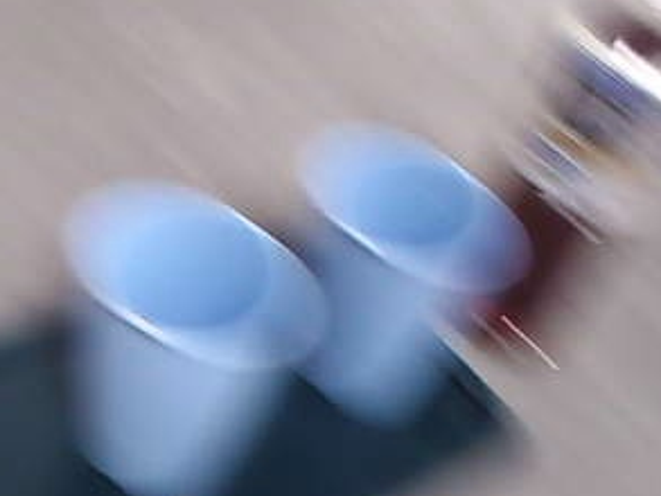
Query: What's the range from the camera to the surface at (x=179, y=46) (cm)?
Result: About 69.8 cm.
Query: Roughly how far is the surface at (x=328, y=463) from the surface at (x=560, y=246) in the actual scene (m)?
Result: About 0.165 m.
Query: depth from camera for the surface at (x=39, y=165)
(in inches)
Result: About 22.3 in.
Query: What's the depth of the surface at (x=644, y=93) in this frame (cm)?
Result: About 47.4 cm.
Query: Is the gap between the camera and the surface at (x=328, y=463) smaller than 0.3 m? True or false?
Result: False.
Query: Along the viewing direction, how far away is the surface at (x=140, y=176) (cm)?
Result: About 58.8 cm.
